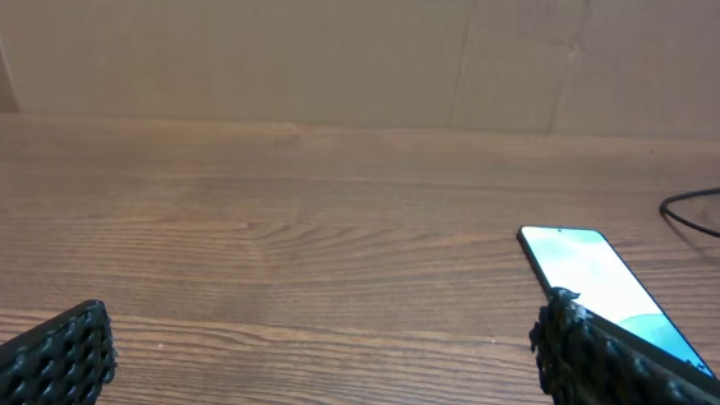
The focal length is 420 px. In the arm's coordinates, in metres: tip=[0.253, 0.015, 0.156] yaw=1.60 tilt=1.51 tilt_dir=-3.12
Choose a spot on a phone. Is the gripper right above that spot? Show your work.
Phone: at (576, 262)
Going straight down, the gripper lands: below the picture
Gap right in the picture ~ 0.228 m
Gap up in the picture ~ 0.199 m
Picture right, in the arm's axes = (cos(yaw), sin(yaw)) = (cos(1.60), sin(1.60)) = (-0.029, 1.000)
Picture up, in the arm's axes = (-sin(yaw), cos(yaw)) = (-1.000, -0.029)
Move = gap right * picture right + gap up * picture up = 0.228 * (-0.029, 1.000) + 0.199 * (-1.000, -0.029) = (-0.206, 0.222) m
New position = tip + move = (0.253, 0.015) + (-0.206, 0.222) = (0.047, 0.237) m
Distance to move = sqrt((-0.206)**2 + 0.222**2) = 0.303 m
Lined up (within 0.02 m)? 0.303 >= 0.02, so no
